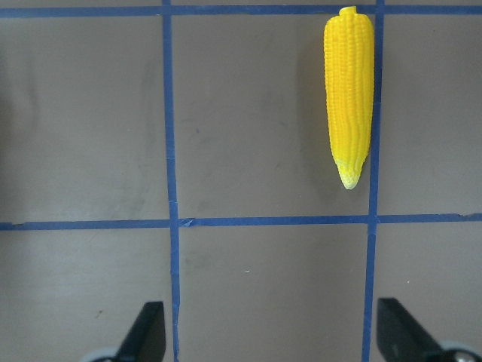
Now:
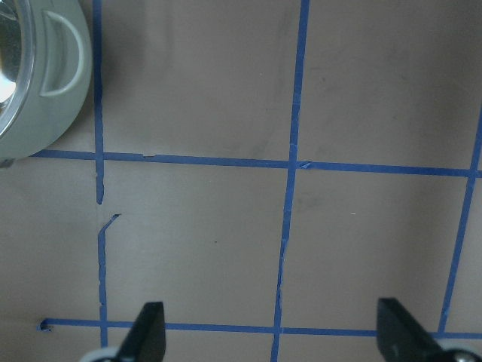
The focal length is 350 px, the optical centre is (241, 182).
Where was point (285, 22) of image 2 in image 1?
[148, 75]
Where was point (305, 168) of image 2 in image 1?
[188, 226]
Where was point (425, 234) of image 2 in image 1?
[330, 287]
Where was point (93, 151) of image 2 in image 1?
out of view
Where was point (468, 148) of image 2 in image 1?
[362, 192]
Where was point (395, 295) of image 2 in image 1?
[307, 357]
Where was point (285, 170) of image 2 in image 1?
[167, 229]
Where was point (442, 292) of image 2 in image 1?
[359, 351]
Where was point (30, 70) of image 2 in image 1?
out of view
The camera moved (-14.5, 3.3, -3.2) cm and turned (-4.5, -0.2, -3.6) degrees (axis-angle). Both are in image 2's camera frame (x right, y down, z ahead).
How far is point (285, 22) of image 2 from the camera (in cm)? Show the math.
Match in image 1: (148, 75)
Lens distortion: small
With the camera's turn undone = (148, 75) rotated by (4.5, 0.2, 3.6) degrees = (155, 38)
Parallax in x = 155 - 285 = -130 px
Pixels from centre = 155 - 241 = -86 px
Depth = (focal length · move right - pixels from centre · move ahead) / parallax = (350 · (-14.5) - (-86) · (-3.2)) / (-130) = (-5075 - 275.2) / (-130) = -5350.2 / (-130) = 41.2 cm
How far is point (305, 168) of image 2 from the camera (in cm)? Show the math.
Match in image 1: (188, 226)
Lens distortion: small
With the camera's turn undone = (188, 226) rotated by (4.5, 0.2, 3.6) degrees = (188, 195)
Parallax in x = 188 - 305 = -117 px
Pixels from centre = 188 - 241 = -53 px
Depth = (focal length · move right - pixels from centre · move ahead) / parallax = (350 · (-14.5) - (-53) · (-3.2)) / (-117) = (-5075 - 169.6) / (-117) = -5244.6 / (-117) = 44.8 cm
